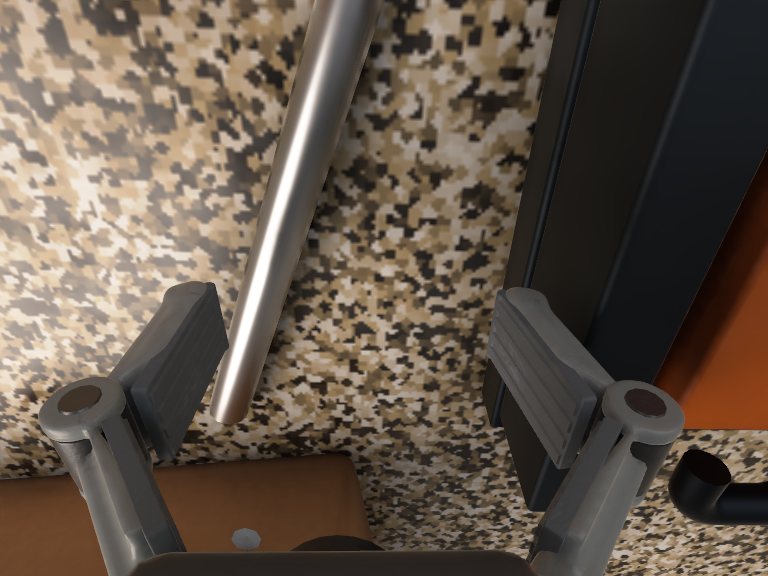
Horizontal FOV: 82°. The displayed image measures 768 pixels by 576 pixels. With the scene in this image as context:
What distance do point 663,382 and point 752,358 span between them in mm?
22

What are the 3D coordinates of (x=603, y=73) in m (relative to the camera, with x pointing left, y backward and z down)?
(-0.053, -0.108, -0.052)

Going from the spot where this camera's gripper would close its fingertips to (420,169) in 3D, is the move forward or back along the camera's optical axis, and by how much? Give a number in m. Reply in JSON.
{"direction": "forward", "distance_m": 0.022}

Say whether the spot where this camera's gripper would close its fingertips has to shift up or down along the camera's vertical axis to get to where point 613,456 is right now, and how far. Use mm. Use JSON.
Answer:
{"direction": "down", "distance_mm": 21}

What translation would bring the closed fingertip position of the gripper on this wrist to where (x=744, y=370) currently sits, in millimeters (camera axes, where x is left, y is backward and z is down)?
(-97, 24, 11)

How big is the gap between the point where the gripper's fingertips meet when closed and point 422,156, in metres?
0.062

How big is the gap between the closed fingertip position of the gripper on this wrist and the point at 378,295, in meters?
0.052

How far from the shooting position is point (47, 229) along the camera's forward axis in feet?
0.556

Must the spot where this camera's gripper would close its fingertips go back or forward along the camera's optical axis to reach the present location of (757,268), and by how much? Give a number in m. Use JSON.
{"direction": "back", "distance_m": 0.039}

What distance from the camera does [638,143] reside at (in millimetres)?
93

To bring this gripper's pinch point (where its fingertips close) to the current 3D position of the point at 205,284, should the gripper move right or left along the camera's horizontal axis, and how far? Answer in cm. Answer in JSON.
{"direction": "left", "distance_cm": 4.6}

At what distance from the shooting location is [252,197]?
0.163 metres

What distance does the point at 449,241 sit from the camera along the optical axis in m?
0.174

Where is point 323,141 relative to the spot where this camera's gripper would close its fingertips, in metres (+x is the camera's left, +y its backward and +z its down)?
(0.013, -0.001, -0.055)

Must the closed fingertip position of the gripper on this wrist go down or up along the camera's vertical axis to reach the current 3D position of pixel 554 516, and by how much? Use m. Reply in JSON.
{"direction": "down", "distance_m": 0.027}

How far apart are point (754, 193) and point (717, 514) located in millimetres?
95

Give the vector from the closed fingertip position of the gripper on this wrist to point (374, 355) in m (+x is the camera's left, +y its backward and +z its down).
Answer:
(-0.001, -0.069, 0.021)

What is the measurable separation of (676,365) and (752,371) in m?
0.016

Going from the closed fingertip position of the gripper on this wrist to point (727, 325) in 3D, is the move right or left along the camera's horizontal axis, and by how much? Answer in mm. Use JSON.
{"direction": "right", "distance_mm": 87}

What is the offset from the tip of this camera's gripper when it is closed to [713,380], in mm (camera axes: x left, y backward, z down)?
(-90, 22, 14)
